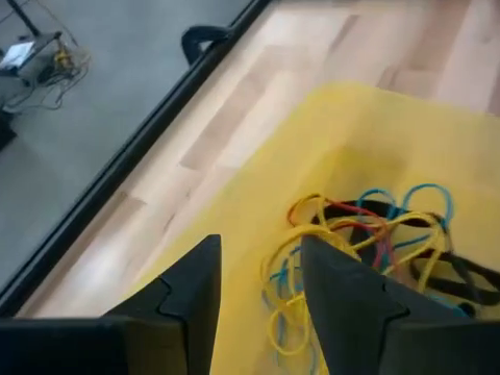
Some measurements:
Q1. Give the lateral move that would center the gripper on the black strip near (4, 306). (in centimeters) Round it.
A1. 22 centimetres left

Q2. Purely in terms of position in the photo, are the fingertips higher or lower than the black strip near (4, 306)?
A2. Higher

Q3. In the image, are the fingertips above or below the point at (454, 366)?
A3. Above

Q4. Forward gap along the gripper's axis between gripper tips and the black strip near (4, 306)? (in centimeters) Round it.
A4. Roughly 16 centimetres

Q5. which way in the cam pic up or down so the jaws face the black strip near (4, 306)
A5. Down

